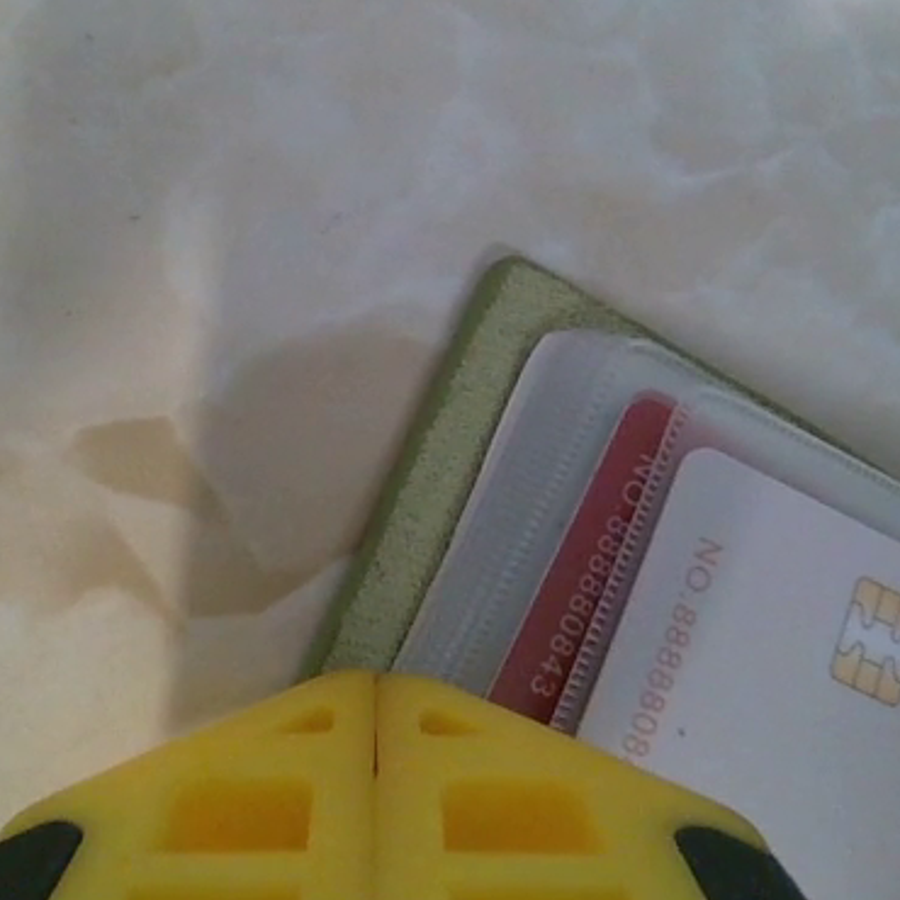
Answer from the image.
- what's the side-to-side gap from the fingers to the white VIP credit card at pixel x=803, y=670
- 44 millimetres to the right.
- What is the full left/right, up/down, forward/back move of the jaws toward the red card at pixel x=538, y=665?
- 16 millimetres to the right; 6 millimetres up; 2 millimetres forward.
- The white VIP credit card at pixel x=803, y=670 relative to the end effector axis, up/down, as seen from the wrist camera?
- 2 millimetres up.
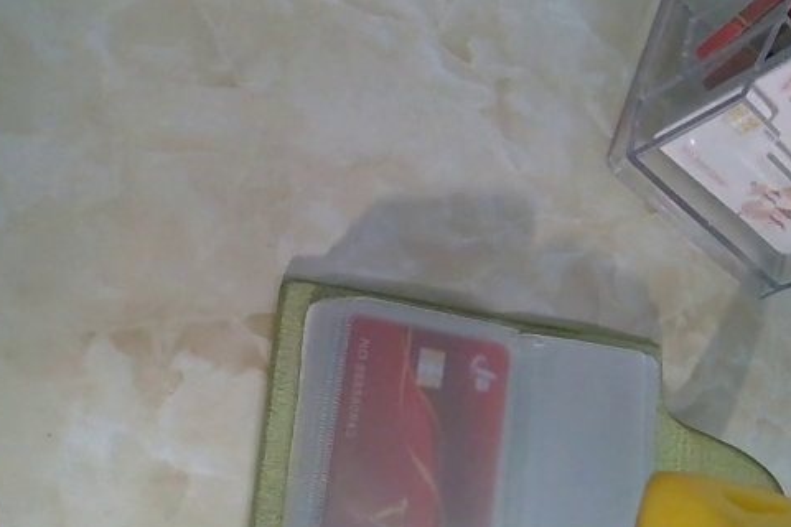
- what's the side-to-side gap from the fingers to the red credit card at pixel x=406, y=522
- 26 millimetres to the right.
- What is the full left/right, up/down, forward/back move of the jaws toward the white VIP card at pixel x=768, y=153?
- 171 millimetres to the right; 4 millimetres up; 167 millimetres forward.
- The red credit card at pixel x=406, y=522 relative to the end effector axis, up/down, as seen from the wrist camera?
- 75 millimetres down.
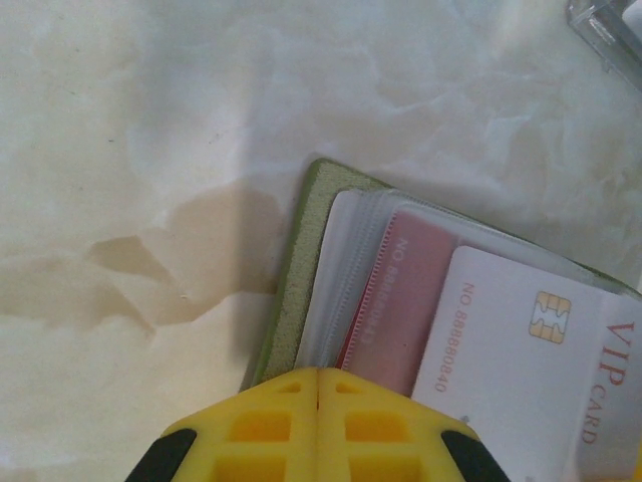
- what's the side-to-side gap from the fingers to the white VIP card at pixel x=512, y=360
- 49 millimetres to the right.
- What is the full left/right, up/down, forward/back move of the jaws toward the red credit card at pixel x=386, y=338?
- 17 millimetres to the right; 9 millimetres up; 7 millimetres forward.
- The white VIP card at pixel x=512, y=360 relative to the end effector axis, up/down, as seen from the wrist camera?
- 2 millimetres up.
